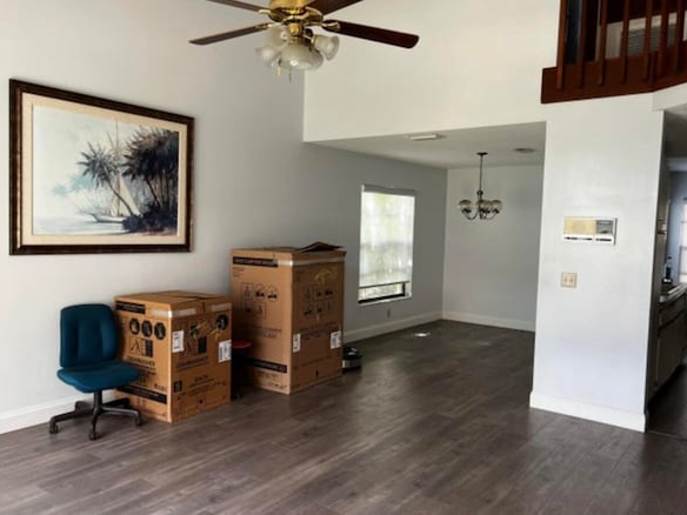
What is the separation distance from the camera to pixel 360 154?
6.82 metres

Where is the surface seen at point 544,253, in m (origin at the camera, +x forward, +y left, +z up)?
(4.44, -1.64, 0.03)

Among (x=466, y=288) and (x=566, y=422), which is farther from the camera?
(x=466, y=288)

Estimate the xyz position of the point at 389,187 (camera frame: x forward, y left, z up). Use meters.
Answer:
(7.45, -0.63, 0.95)

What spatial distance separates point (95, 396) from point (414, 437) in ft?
7.35

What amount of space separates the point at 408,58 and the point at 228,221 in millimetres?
2272

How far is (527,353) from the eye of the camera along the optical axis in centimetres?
647

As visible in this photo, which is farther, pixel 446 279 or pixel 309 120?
pixel 446 279

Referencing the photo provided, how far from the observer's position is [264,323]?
16.2 feet

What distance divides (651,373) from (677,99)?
2.10m

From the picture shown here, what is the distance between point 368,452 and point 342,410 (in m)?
0.80

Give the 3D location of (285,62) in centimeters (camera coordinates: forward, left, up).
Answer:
(287, 30, 102)

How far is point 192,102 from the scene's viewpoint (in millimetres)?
4775

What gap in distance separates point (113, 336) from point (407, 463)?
7.62ft

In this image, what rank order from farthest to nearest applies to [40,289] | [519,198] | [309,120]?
[519,198] > [309,120] > [40,289]

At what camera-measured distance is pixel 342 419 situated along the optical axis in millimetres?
4204

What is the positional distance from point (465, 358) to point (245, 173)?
10.4ft

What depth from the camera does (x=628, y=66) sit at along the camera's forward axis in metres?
3.96

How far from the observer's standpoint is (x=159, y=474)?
323 cm

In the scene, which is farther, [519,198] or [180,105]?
[519,198]

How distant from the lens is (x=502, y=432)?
3989mm

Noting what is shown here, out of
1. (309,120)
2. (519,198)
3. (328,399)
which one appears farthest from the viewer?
(519,198)

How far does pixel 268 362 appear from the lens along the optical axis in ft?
16.1
